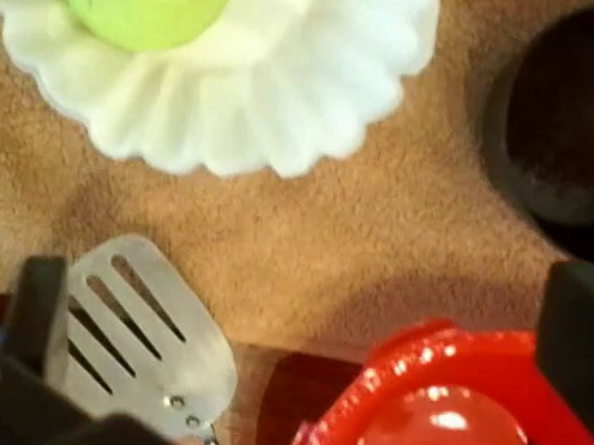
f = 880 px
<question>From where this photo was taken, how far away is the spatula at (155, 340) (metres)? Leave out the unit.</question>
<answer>0.33</answer>
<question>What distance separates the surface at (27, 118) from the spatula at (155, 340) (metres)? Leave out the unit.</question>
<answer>0.10</answer>
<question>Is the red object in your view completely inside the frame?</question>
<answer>No, it's cut off.</answer>
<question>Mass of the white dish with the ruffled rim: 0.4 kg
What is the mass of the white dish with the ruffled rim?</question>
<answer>0.4 kg</answer>
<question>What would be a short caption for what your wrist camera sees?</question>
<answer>Slotted spatula among colorful dishes</answer>
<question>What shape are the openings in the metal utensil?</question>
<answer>Long, narrow slots</answer>
